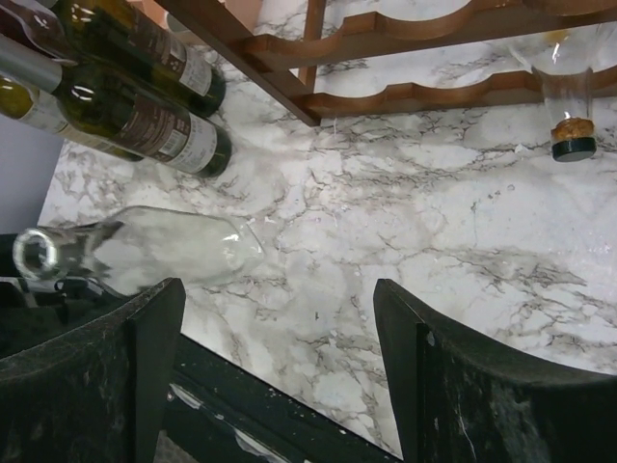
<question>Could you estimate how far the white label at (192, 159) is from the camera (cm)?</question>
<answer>49.9 cm.</answer>
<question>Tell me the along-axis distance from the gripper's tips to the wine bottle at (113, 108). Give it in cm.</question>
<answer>27.1 cm.</answer>
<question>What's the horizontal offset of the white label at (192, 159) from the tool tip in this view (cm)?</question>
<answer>Left 11.7 cm.</answer>
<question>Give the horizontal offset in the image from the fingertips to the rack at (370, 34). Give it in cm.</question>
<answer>Right 6.2 cm.</answer>
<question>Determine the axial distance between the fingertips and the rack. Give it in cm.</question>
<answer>23.3 cm.</answer>
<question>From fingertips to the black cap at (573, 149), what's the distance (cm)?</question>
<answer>28.1 cm.</answer>
